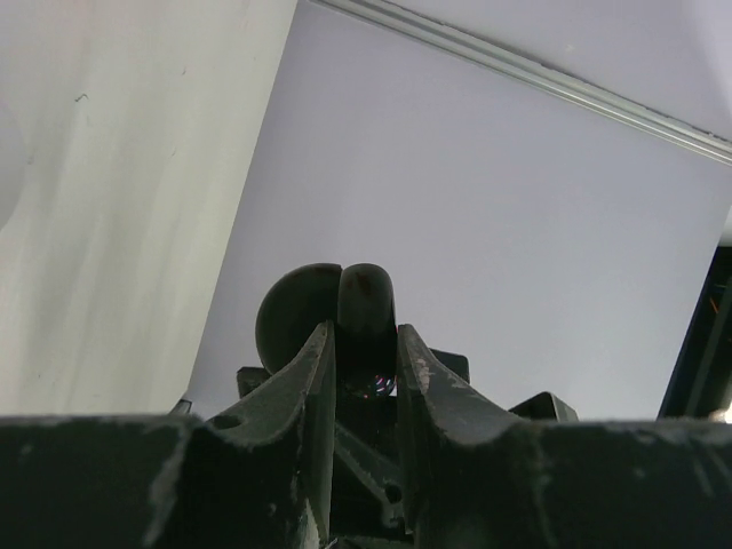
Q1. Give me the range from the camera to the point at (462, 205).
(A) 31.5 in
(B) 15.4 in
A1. (A) 31.5 in

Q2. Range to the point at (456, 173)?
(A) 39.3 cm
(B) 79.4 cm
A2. (B) 79.4 cm

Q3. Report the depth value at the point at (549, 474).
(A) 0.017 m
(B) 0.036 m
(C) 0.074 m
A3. (B) 0.036 m

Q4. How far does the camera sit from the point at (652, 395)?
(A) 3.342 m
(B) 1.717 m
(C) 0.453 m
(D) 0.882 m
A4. (D) 0.882 m

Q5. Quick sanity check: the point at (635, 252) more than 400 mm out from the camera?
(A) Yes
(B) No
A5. (A) Yes

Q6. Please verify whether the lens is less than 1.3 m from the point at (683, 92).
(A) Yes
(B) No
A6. (A) Yes

